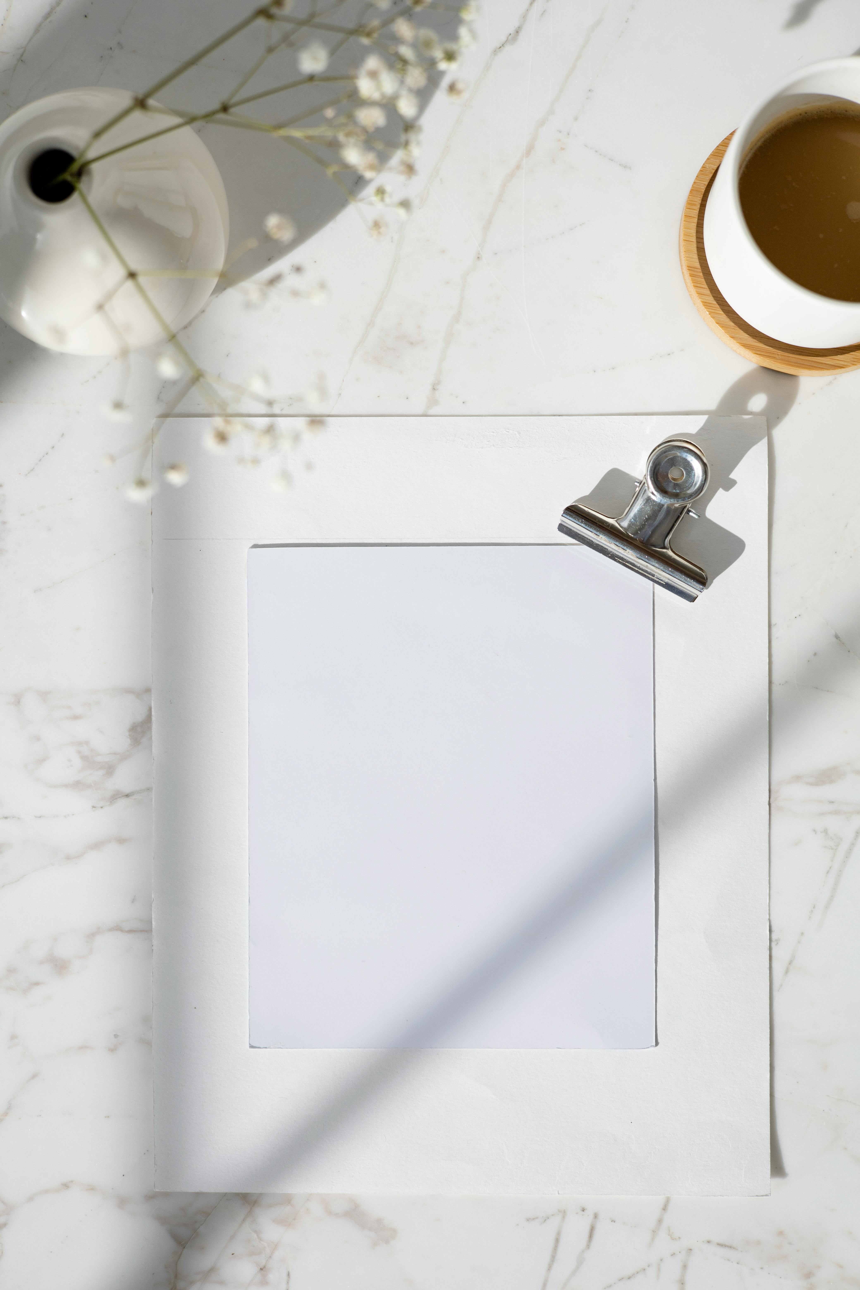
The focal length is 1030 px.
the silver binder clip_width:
2.0 inches.
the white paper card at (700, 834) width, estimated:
8.2 inches.
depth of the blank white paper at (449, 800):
14.1 inches.
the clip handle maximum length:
1.4 inches.
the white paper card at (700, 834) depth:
14.0 inches.
